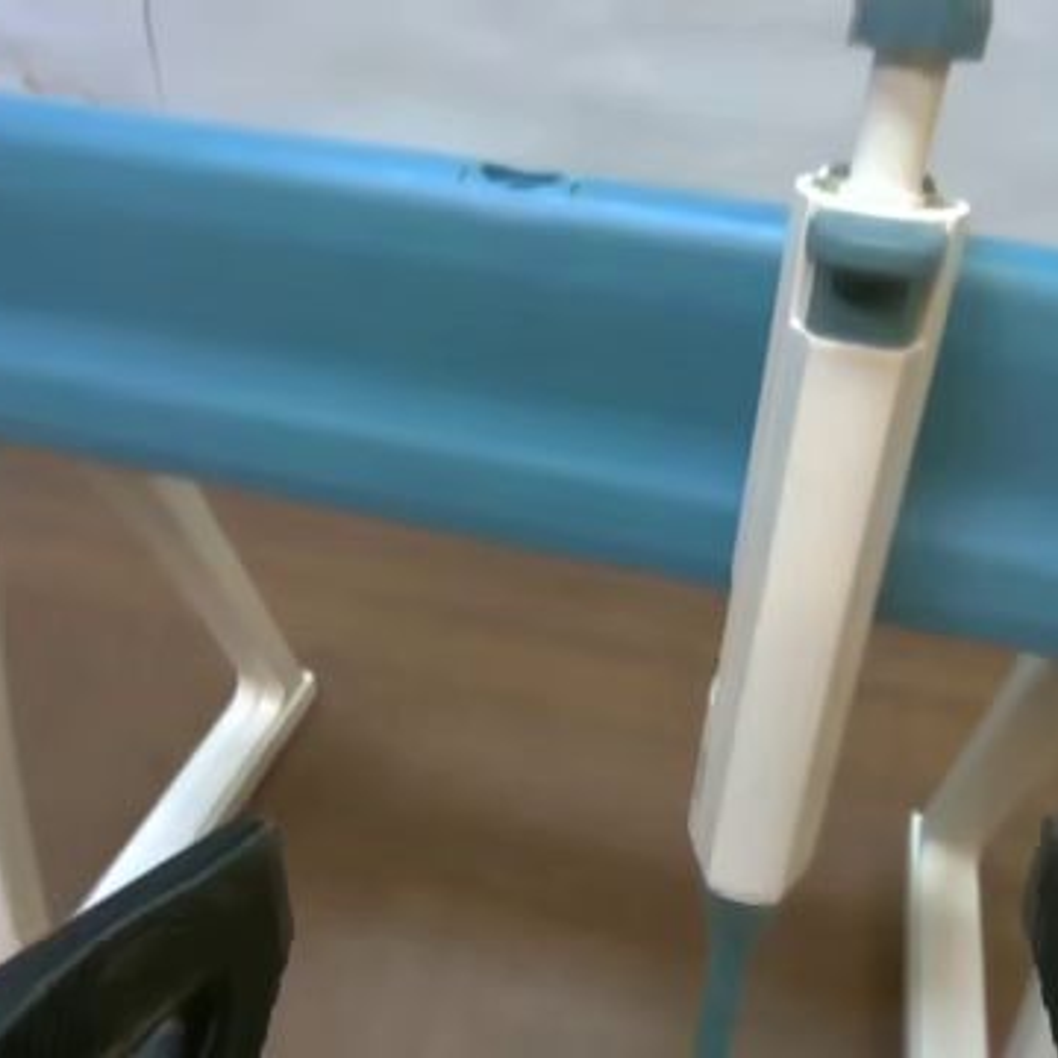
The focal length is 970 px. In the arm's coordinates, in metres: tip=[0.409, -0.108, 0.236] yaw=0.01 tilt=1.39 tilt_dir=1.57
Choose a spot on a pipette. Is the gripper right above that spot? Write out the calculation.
Pipette: at (827, 559)
Going straight down, the gripper lands: below the image
Gap right in the image ~ 0.027 m
Gap up in the image ~ 0.062 m
Image right, in the arm's axes = (cos(yaw), sin(yaw)) = (cos(0.01), sin(0.01)) = (1.000, 0.010)
Image up, in the arm's axes = (-sin(yaw), cos(yaw)) = (-0.010, 1.000)
Move = gap right * image right + gap up * image up = 0.027 * (1.000, 0.010) + 0.062 * (-0.010, 1.000) = (0.026, 0.062) m
New position = tip + move = (0.409, -0.108) + (0.026, 0.062) = (0.435, -0.046) m
Length of the move = sqrt(0.026**2 + 0.062**2) = 0.067 m
Lined up (within 0.02 m)? 0.067 >= 0.02, so no
